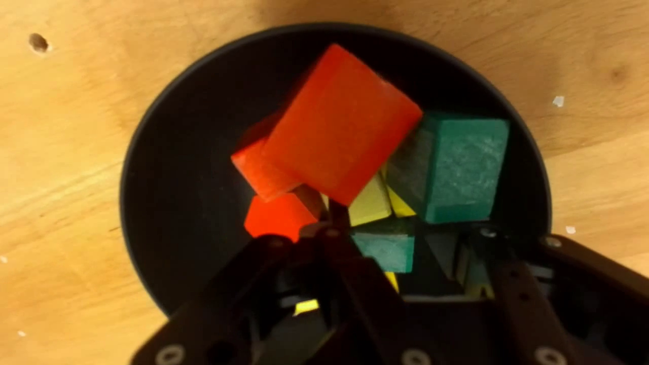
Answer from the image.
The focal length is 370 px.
Quick one: pixel column 551, row 263 or pixel column 48, row 218, which is farther out from the camera?
pixel column 48, row 218
Give me the range from the camera to pixel column 607, row 331.
4.0 inches
Camera-to-pixel column 21, row 41 range?
7.5 inches
Work out which of pixel column 104, row 247 and pixel column 395, row 224 is closer to the camera.
pixel column 395, row 224
Estimate depth: pixel column 260, row 113.
7.4 inches
If you stretched a string from pixel column 551, row 263 straight to pixel column 260, row 113, how long would it be?
5.5 inches
Distance of pixel column 104, row 247 relative to pixel column 21, row 41?
5.0 inches
